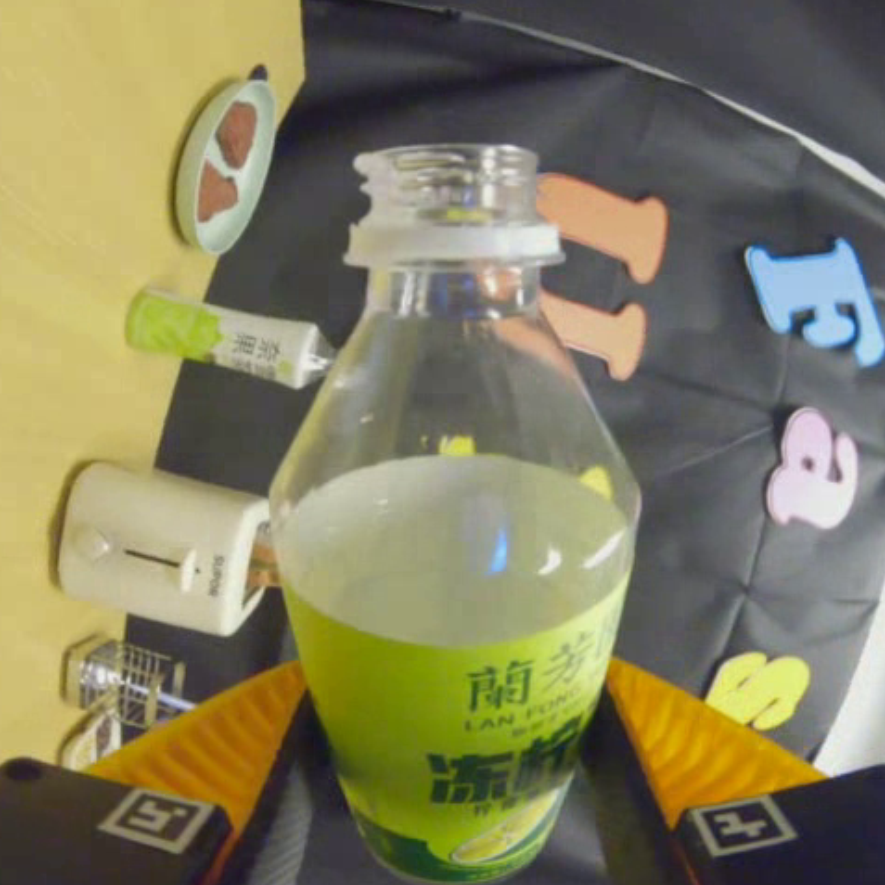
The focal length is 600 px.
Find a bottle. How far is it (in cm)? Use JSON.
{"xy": [451, 485], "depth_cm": 8.3}
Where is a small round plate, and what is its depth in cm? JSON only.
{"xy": [212, 234], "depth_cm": 61.8}
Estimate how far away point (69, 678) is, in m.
0.49
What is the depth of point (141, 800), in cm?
6.1
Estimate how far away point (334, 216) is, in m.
0.76
